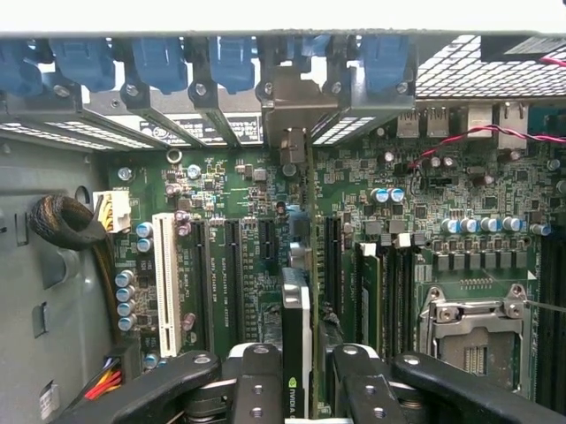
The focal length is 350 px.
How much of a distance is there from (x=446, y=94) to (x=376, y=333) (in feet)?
0.442

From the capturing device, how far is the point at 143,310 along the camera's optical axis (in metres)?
0.218

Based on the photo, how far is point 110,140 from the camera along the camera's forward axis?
6.45 inches

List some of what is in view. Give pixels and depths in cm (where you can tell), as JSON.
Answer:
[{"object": "gpu", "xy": [297, 354]}, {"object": "metal end bracket", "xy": [297, 114], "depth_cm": 11.6}, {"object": "motherboard", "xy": [424, 202], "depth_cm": 22.0}]

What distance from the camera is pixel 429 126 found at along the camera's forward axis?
0.202 metres

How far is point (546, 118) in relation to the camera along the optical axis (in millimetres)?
214

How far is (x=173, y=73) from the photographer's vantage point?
9.3 cm

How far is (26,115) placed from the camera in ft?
0.342

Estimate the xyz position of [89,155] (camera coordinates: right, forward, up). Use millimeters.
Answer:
(-111, 200, 35)

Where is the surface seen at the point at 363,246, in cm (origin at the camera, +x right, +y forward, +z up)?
(4.8, 20.4, -1.8)

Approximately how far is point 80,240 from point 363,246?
0.487 ft

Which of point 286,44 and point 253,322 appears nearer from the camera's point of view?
point 286,44

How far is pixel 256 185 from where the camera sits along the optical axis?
21.5 cm

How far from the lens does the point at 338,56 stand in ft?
0.341

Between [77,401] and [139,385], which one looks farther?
[77,401]

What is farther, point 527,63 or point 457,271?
point 457,271

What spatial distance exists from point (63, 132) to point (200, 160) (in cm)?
8.6

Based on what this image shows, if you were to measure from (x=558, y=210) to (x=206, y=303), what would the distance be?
0.772 ft
